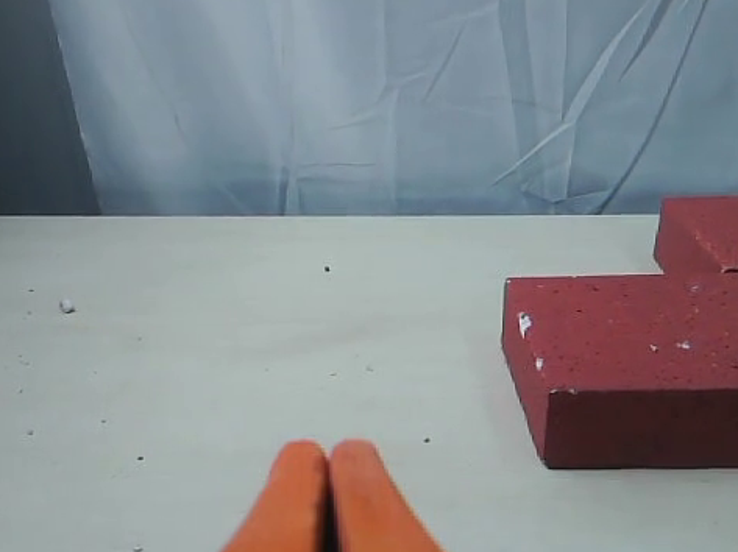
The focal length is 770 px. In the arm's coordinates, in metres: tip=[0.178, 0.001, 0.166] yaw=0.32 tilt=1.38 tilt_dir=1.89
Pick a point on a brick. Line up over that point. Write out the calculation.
Brick: at (638, 370)
Where the gripper would land: below the picture
Offset right in the picture ~ 0.159 m
Offset up in the picture ~ 0.224 m
Picture right, in the arm's axes = (cos(yaw), sin(yaw)) = (cos(0.32), sin(0.32)) = (0.949, 0.315)
Picture up, in the arm's axes = (-sin(yaw), cos(yaw)) = (-0.315, 0.949)
Move = offset right * picture right + offset up * picture up = 0.159 * (0.949, 0.315) + 0.224 * (-0.315, 0.949) = (0.080, 0.263) m
Target = tip + move = (0.178, 0.001) + (0.080, 0.263) = (0.258, 0.264) m
Length of the move = sqrt(0.080**2 + 0.263**2) = 0.275 m
Lined up to begin with (within 0.02 m)? 0.275 >= 0.02, so no
